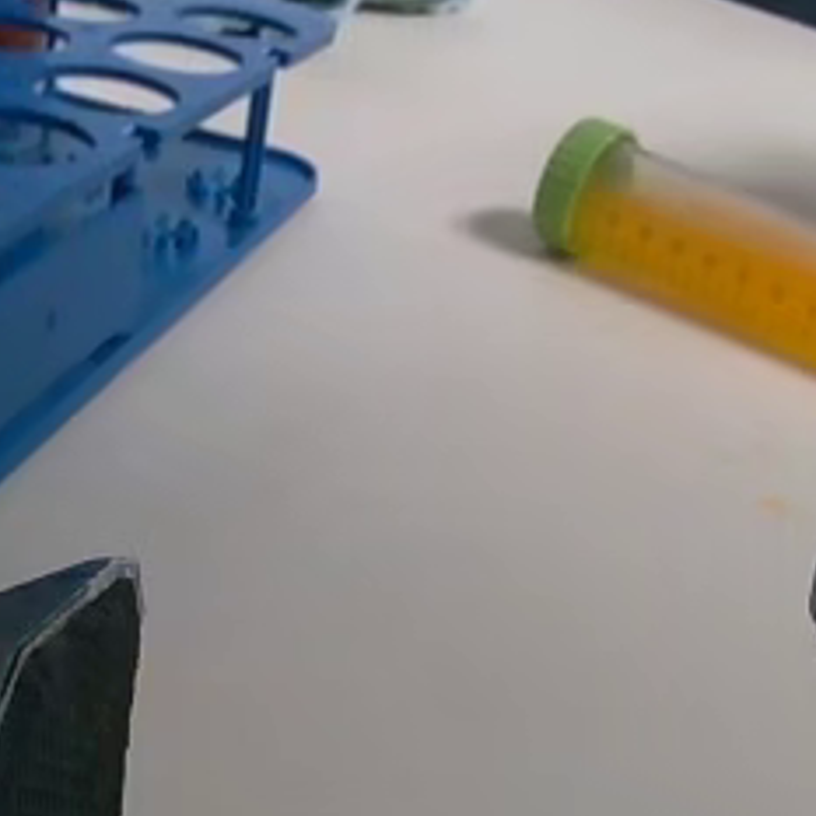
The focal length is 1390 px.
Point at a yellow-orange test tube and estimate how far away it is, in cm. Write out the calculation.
Position in the image: (649, 225)
Opposite edges: (736, 339), (793, 218)
Size in pixels = √((793 − 736)² + (339 − 218)²) = 134 px
Physical size ≈ 3.1 cm
Depth = focal length × physical size / size in pixels = 1390 × 3.1 / 134 = 32.2 cm
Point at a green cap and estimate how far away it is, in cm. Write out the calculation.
Position in the image: (579, 155)
Opposite edges: (540, 233), (610, 124)
Size in pixels = √((610 − 540)² + (233 − 124)²) = 130 px
Physical size ≈ 3.1 cm
Depth = focal length × physical size / size in pixels = 1390 × 3.1 / 130 = 33.1 cm
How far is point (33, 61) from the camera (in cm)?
26.3
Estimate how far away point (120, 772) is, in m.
0.102
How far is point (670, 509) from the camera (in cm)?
24.9
